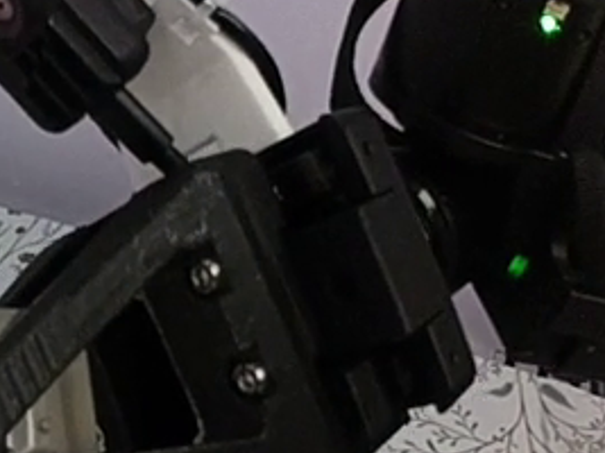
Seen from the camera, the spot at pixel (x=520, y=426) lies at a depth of fifty-three centimetres.
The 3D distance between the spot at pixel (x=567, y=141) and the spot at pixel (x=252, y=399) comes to thirteen centimetres.
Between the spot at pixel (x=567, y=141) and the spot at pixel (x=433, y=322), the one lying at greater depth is the spot at pixel (x=567, y=141).
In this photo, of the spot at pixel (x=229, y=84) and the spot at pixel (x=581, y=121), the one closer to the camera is the spot at pixel (x=229, y=84).
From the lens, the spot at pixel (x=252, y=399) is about fourteen centimetres away.
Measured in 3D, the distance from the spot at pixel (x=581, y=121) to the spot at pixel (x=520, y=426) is thirty-seven centimetres.
